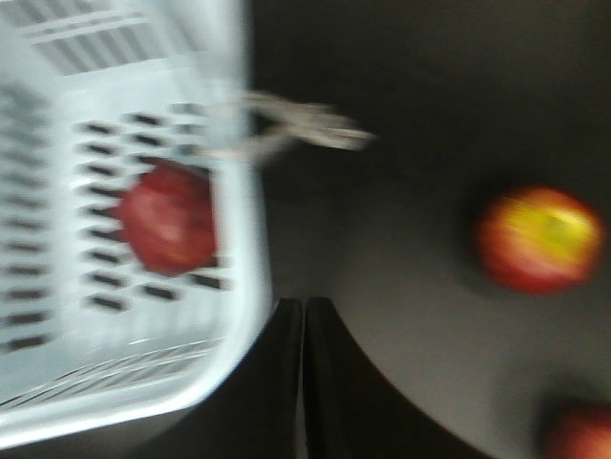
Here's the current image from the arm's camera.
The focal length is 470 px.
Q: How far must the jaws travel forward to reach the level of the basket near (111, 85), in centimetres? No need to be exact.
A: 32
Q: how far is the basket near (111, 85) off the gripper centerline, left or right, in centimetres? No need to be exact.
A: 16 to the left
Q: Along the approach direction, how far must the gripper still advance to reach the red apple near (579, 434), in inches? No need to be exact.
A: 5
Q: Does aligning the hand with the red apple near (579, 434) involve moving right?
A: yes
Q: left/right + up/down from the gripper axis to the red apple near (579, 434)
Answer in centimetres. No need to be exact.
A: 18 to the right / 17 down
